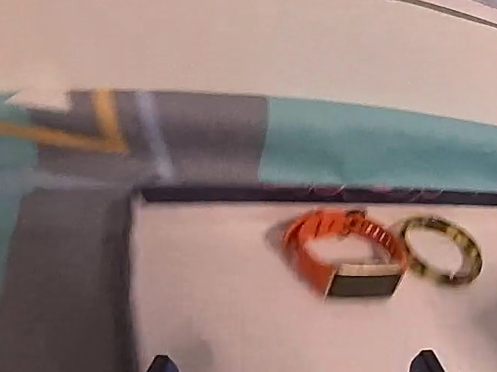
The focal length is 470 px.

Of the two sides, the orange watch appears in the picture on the right.
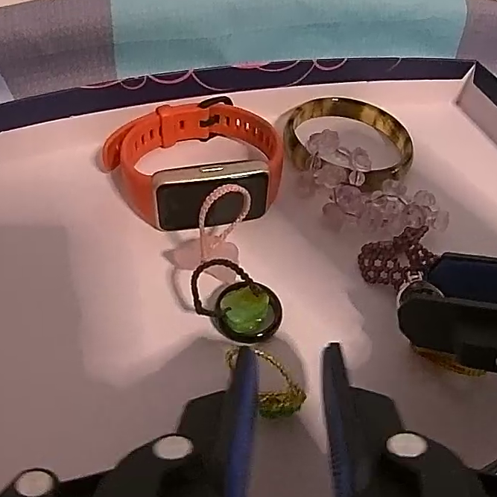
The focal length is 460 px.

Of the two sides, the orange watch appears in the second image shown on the left.
